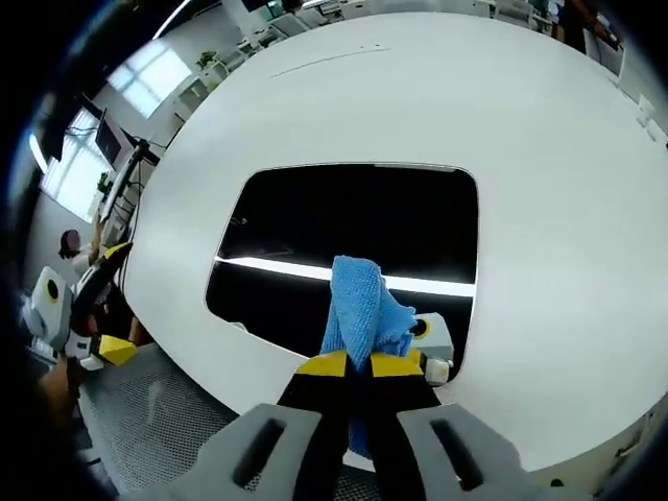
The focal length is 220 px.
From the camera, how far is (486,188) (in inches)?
5.64

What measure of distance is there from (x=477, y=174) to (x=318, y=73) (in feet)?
1.134

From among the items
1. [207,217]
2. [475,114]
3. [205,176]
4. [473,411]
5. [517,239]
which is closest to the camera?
[473,411]

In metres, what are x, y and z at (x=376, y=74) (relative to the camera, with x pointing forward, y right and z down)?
(0.248, 0.047, -0.270)

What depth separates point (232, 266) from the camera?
0.187m

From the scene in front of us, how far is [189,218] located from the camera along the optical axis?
255mm

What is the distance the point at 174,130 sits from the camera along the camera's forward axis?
8.641 ft

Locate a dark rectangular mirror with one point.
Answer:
(344, 235)

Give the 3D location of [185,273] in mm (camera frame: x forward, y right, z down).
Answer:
(219, -198, 26)

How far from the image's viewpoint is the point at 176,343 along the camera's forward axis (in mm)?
189

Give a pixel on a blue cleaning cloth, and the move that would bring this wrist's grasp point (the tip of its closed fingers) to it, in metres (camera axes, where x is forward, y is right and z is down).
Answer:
[361, 308], offset (-0.022, -0.003, -0.028)

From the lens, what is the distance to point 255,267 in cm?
17.7

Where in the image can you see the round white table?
(543, 167)

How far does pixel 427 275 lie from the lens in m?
0.132

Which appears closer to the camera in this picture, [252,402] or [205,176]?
[252,402]

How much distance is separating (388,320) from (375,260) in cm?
5.1

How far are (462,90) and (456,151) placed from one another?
0.130m

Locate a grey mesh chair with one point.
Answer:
(157, 418)

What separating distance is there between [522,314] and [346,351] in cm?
11.9

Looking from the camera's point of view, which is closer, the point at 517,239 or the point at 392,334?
the point at 392,334

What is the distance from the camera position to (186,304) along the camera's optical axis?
7.95 inches
